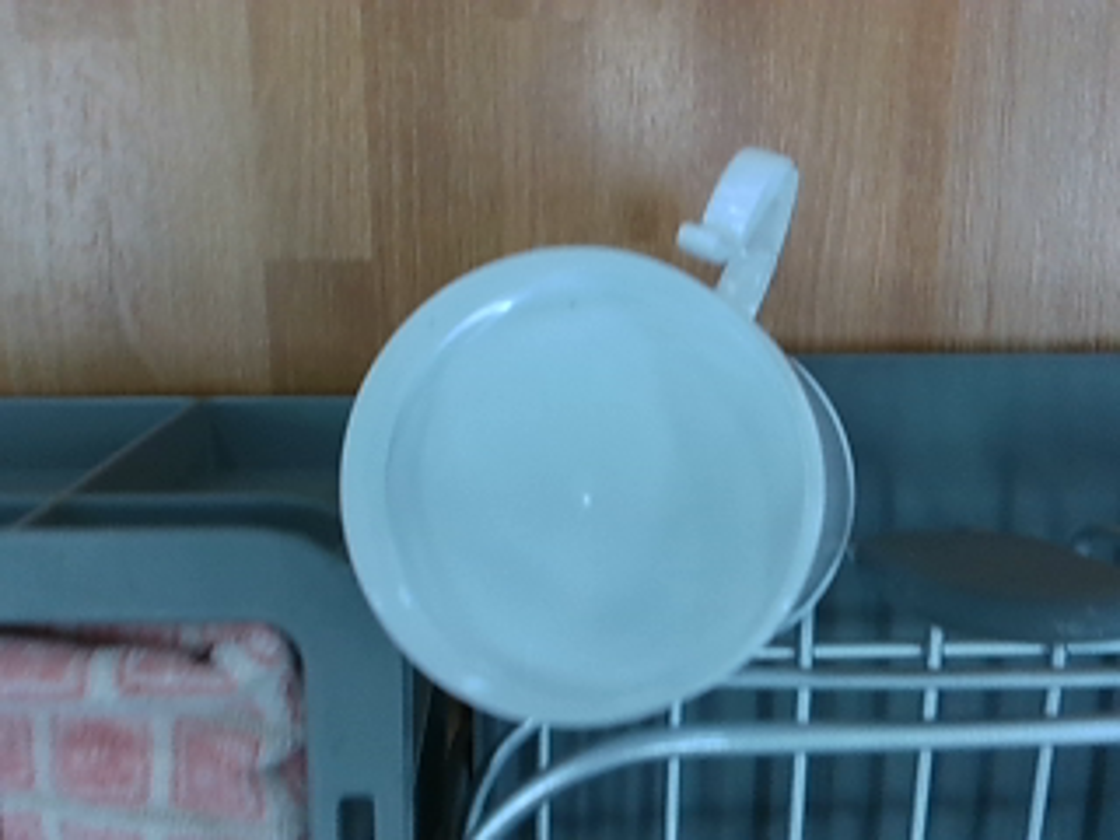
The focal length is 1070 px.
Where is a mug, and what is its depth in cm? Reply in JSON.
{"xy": [596, 481], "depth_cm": 15.1}
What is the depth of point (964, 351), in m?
0.288
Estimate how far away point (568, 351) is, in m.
0.150
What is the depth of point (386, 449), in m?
0.149
